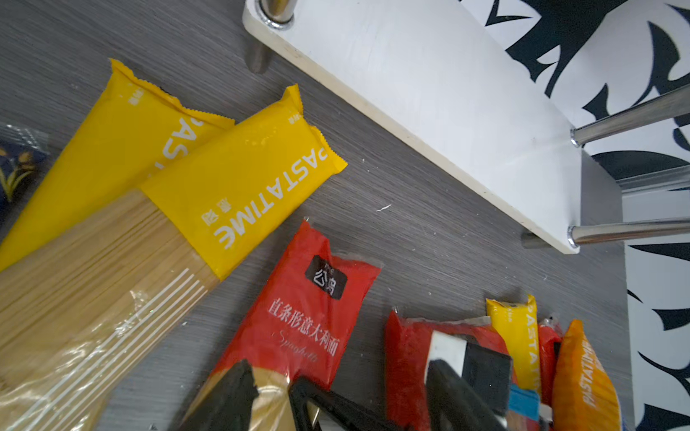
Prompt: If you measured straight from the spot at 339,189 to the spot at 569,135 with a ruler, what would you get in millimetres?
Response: 398 mm

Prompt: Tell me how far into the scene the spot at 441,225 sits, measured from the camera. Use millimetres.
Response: 368 mm

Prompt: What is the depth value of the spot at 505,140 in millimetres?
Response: 358 mm

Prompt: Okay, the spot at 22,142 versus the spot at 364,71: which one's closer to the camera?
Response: The spot at 22,142

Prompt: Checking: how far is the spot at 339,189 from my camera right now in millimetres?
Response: 297 mm

